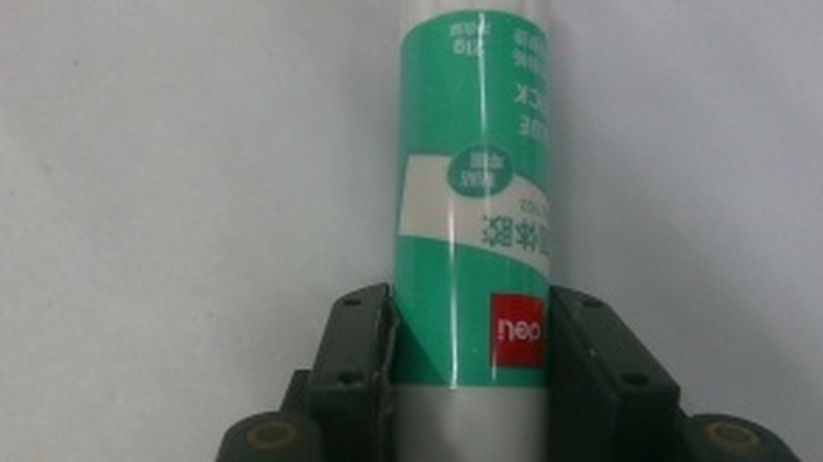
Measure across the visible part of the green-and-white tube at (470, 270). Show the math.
Physical size: about 2.0 cm
Edge pixels: (395, 270), (547, 272)
Apparent size = sqrt((547 - 395)^2 + (272 - 270)^2) = 152 px
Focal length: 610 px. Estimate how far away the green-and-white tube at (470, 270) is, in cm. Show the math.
Distance = focal length * physical size / apparent size = 610 * 2.0 / 152 = 8.0 cm
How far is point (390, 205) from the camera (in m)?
0.112
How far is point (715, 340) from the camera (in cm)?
11.2
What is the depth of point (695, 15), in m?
0.118
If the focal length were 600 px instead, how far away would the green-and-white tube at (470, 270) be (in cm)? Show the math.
Distance = focal length * physical size / apparent size = 600 * 2.0 / 152 = 7.9 cm
